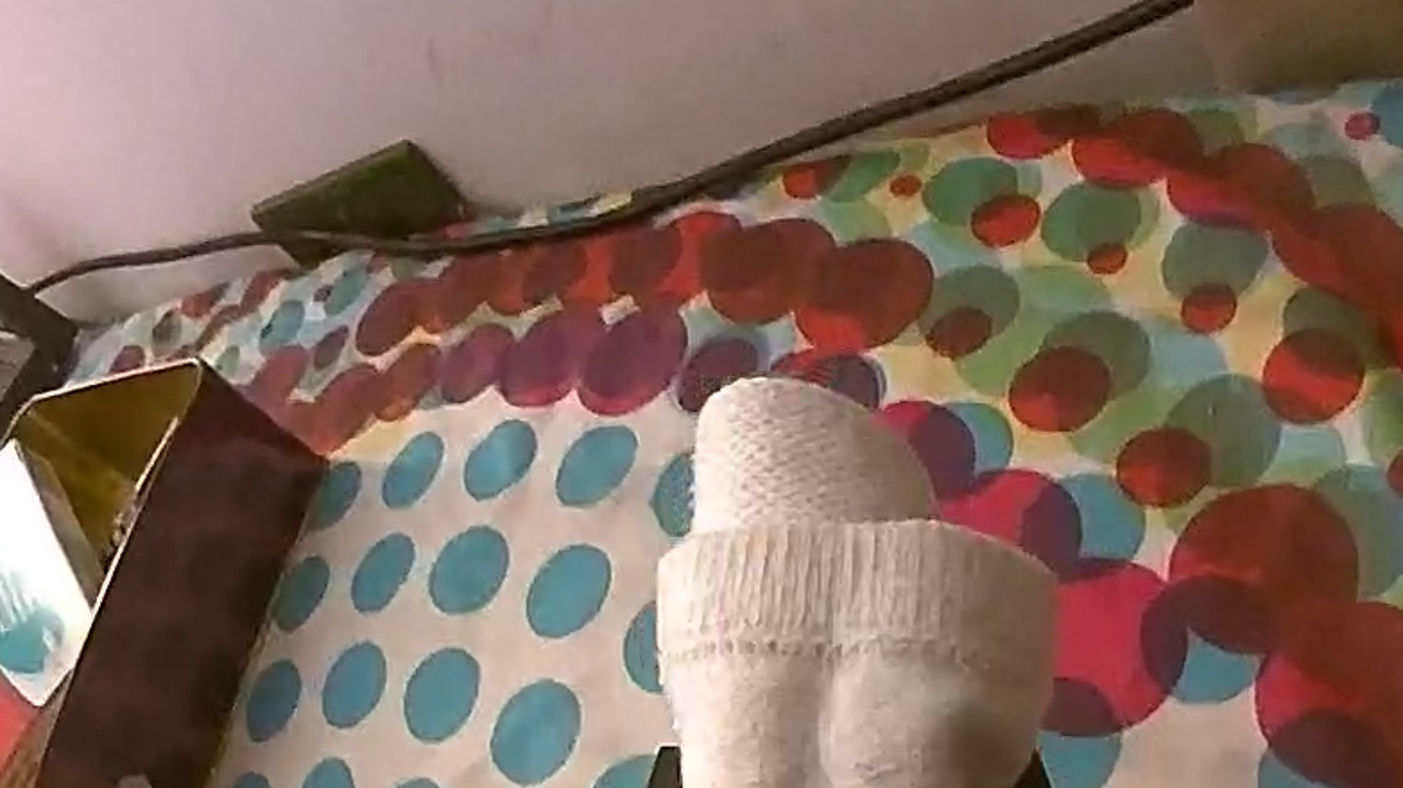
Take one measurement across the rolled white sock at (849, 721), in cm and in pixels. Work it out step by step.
True span ≈ 3.6 cm
Endpoints: (659, 671), (1023, 768)
Span in pixels = sqrt((1023 - 659)^2 + (768 - 671)^2) = 377 px
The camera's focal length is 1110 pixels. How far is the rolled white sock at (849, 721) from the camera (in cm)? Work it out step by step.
Distance from the camera = focal length * true span / span in pixels = 1110 * 3.6 / 377 = 10.6 cm
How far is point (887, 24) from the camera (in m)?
0.267
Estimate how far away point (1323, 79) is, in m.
0.232
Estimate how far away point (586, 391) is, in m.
0.283
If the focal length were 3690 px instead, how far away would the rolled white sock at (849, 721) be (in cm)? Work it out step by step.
Distance from the camera = focal length * true span / span in pixels = 3690 * 3.6 / 377 = 35.2 cm
